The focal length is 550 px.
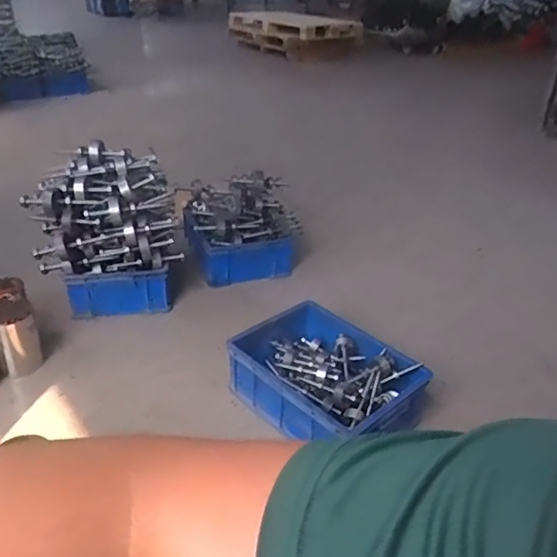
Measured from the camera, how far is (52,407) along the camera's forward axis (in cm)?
124.2

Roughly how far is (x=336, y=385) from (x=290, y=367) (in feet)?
0.456

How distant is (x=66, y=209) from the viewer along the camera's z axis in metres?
1.479

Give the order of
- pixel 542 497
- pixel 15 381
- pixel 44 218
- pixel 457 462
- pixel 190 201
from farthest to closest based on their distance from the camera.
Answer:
1. pixel 190 201
2. pixel 44 218
3. pixel 15 381
4. pixel 457 462
5. pixel 542 497

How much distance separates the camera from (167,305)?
1644 mm

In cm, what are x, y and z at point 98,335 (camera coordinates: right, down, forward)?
(-48.7, 15.6, 149.9)

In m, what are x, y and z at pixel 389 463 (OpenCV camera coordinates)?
(0.050, 0.083, 0.247)

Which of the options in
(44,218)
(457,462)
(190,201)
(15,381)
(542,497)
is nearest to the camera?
(542,497)

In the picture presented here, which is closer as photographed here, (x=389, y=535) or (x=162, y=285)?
(x=389, y=535)

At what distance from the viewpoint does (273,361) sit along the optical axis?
4.358 ft

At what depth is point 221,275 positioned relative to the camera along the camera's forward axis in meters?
1.826

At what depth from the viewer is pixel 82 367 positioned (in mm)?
1428

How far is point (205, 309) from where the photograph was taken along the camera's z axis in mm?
1681

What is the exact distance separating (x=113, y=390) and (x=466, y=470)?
1346mm

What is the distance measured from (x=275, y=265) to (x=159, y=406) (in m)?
0.653

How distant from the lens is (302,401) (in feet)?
3.856

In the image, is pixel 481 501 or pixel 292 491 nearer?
pixel 481 501

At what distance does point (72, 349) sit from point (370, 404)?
78.9 cm

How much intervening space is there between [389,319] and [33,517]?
1854 mm

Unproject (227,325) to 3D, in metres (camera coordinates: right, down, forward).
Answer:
(-0.150, 0.139, 1.648)

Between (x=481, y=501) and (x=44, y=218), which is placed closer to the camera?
(x=481, y=501)

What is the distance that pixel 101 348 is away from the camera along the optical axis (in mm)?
1444

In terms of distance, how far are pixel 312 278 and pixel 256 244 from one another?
0.990ft
